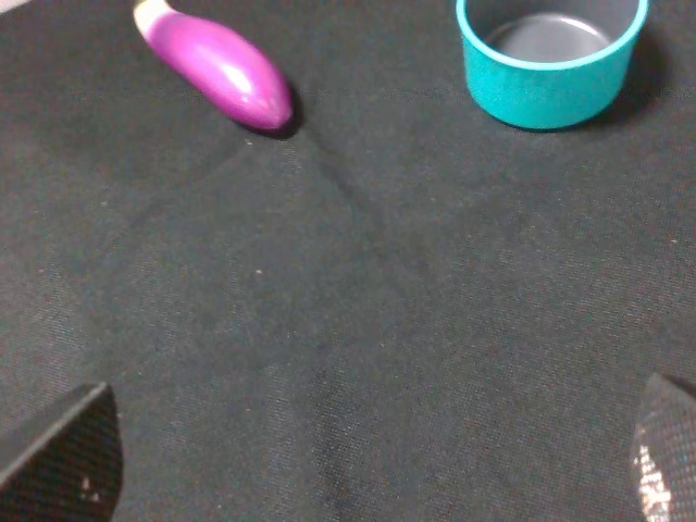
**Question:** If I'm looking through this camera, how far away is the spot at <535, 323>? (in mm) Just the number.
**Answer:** 376

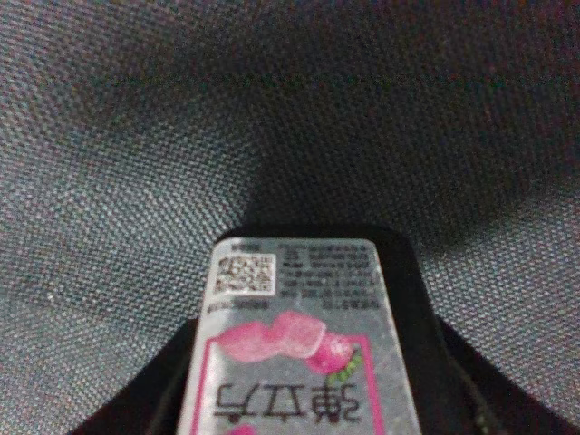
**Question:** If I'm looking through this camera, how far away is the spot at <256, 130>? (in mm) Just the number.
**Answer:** 128

